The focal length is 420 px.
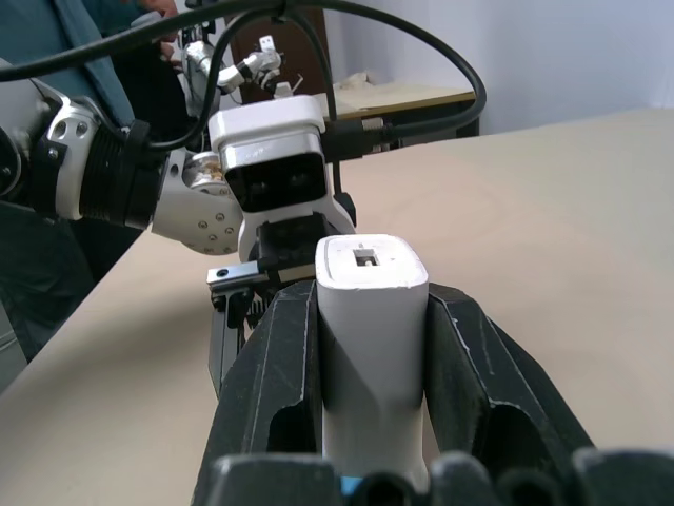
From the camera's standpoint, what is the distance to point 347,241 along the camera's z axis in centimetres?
9.9

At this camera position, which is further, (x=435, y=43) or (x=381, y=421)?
(x=435, y=43)

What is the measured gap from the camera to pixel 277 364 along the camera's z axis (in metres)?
0.06

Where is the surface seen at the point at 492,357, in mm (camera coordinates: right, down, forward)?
(25, 17, 65)

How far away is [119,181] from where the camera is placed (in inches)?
9.57

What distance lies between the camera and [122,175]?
242 mm

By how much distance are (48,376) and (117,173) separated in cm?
14.4

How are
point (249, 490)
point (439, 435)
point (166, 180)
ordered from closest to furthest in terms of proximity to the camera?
point (249, 490) < point (439, 435) < point (166, 180)

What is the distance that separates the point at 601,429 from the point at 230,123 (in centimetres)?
21.1

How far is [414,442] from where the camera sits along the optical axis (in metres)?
0.09

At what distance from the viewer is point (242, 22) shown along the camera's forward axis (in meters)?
0.16

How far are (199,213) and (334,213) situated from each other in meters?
0.11

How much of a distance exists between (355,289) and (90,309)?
13.57 inches

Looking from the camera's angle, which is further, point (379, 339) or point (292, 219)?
point (292, 219)

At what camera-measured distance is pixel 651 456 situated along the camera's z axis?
49mm

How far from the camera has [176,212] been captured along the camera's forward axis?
262mm

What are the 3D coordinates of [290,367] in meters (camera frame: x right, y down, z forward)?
(-0.006, 0.017, 0.062)
